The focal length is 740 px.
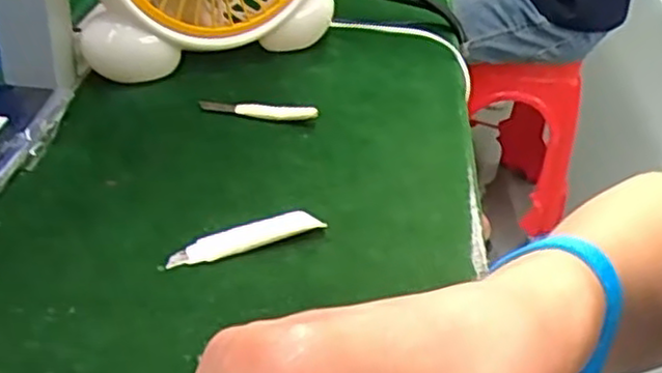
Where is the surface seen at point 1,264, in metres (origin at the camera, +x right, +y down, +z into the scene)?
(-0.174, 0.041, 0.393)

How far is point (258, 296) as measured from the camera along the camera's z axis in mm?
393

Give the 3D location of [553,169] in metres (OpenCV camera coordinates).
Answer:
(0.470, -0.036, 1.567)

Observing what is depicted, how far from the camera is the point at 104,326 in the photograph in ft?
1.208

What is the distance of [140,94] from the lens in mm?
557

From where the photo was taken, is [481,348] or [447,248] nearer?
[481,348]

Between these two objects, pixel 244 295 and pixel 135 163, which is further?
pixel 135 163

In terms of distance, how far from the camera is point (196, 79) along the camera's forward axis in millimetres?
571

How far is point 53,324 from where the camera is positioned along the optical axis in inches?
14.43

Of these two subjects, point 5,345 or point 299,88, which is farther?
point 299,88

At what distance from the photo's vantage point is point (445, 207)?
1.547ft

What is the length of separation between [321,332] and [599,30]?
1351mm

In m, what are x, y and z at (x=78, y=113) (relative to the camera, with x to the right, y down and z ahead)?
(-0.176, -0.051, 0.517)

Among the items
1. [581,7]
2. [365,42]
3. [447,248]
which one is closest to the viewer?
[447,248]

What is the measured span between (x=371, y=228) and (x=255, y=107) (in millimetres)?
146

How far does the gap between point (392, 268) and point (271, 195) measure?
9.5 cm

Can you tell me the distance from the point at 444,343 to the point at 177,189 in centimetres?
32.1

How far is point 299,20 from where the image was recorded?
2.088ft

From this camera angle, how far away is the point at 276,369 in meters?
0.153

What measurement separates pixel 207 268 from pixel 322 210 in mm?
87

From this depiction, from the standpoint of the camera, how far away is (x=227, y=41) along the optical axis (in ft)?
1.929

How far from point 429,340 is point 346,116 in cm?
39.2

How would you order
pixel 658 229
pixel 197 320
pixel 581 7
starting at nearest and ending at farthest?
pixel 658 229 < pixel 197 320 < pixel 581 7
